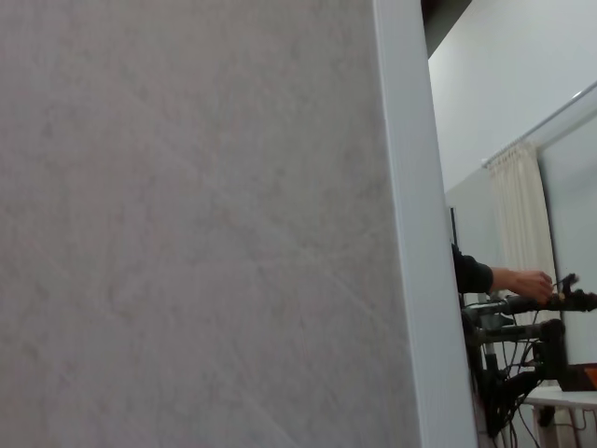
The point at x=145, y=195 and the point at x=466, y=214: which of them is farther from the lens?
The point at x=466, y=214.

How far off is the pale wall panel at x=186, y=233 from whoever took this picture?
0.597 m.

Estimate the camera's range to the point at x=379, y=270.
0.627 m.

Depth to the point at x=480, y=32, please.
3.960 m.

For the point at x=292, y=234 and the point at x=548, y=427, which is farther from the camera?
The point at x=548, y=427.

